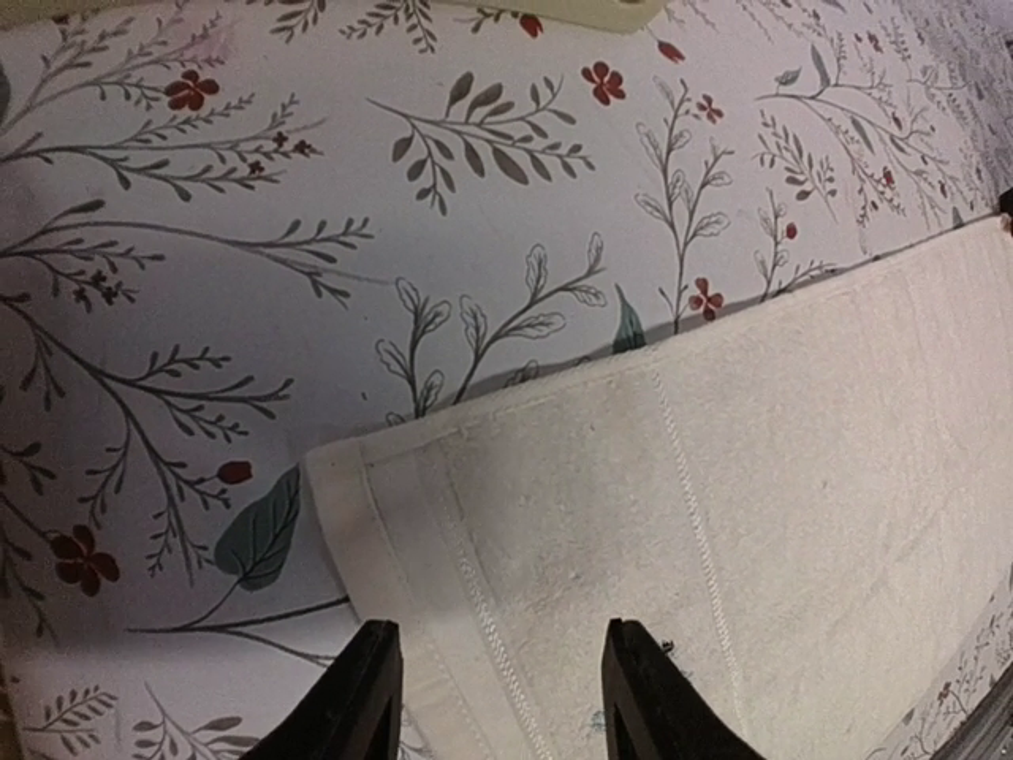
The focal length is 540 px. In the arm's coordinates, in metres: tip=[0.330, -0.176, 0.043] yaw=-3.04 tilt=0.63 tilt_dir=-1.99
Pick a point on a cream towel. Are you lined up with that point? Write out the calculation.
Cream towel: pixel (776, 483)
Where the gripper would land if it went straight down: (452, 588)
Offset right in the picture ≈ 0.116 m
Offset up in the picture ≈ 0.019 m
Picture right, in the arm's axes = (cos(yaw), sin(yaw)) = (cos(-3.04), sin(-3.04)) = (-0.995, -0.101)
Picture up, in the arm's axes = (-sin(yaw), cos(yaw)) = (0.101, -0.995)
Move = offset right × picture right + offset up × picture up = 0.116 × (-0.995, -0.101) + 0.019 × (0.101, -0.995) = (-0.114, -0.031) m
New position = tip + move = (0.330, -0.176) + (-0.114, -0.031) = (0.216, -0.207) m
Length of the move = √((-0.114)² + (-0.031)²) = 0.118 m
Lined up (within 0.02 m)? 0.118 ≥ 0.02, so no
